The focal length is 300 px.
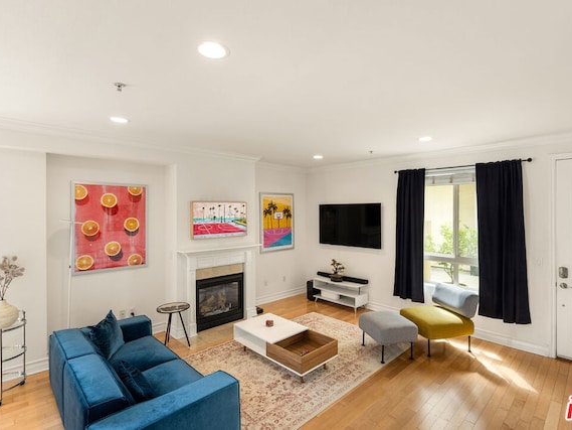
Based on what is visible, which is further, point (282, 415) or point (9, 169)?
point (9, 169)

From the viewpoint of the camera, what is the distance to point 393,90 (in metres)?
2.20

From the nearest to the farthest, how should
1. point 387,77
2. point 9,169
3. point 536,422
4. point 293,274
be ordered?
point 387,77, point 536,422, point 9,169, point 293,274

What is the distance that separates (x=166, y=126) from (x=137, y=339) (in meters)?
2.24

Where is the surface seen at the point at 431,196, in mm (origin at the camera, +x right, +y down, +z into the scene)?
(2250, -280, 4650)

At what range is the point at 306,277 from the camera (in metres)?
6.52

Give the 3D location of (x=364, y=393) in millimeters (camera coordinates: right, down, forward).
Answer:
(750, 1695, 2890)

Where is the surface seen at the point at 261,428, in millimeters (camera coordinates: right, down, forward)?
(-190, 1700, 2439)

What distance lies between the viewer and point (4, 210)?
3151 mm

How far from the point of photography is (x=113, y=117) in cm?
290

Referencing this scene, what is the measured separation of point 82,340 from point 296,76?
2.70 m

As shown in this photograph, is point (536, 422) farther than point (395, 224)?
No

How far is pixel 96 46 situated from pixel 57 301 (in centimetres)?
323

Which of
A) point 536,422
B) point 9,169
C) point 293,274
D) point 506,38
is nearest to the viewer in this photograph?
point 506,38

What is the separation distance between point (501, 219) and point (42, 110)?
5.05 m

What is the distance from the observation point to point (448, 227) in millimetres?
4470

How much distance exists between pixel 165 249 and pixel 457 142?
4258mm

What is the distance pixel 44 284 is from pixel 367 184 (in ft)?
15.5

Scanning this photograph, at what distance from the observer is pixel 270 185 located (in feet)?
19.2

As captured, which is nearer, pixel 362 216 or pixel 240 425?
pixel 240 425

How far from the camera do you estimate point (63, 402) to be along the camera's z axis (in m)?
2.27

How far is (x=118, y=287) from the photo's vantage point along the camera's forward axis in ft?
13.4

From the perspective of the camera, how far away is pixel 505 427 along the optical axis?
2399 millimetres
